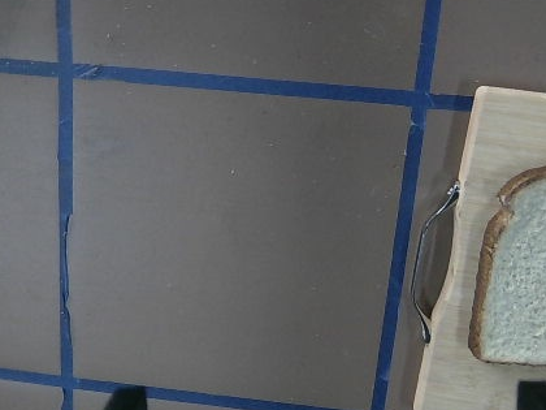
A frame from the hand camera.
Distance from camera to the spot at 26,212: does it exceed 860 millimetres? Answer in JSON.
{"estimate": false}

Distance from camera to the spot at 293,328: does it exceed 240 millimetres? Answer in JSON.
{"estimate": true}

Distance from camera to the spot at 152,85: does it exceed 630 millimetres? Answer in JSON.
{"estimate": false}

Distance from camera to the spot at 3,103: does it exceed 900 millimetres? Answer in JSON.
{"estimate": false}

